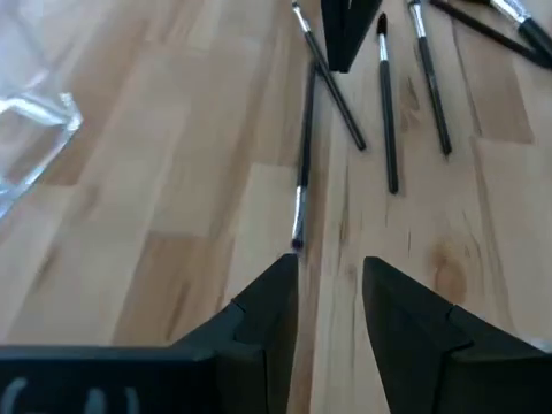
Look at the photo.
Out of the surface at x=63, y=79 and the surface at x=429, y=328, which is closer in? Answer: surface at x=429, y=328
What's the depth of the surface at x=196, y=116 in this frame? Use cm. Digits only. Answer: 22.9
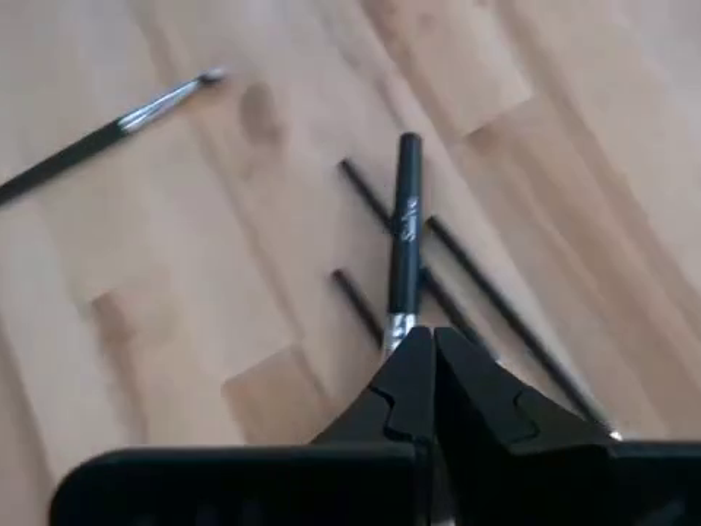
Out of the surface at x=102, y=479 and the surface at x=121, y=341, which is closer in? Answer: surface at x=102, y=479
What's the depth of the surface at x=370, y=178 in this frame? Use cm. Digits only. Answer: 20.3
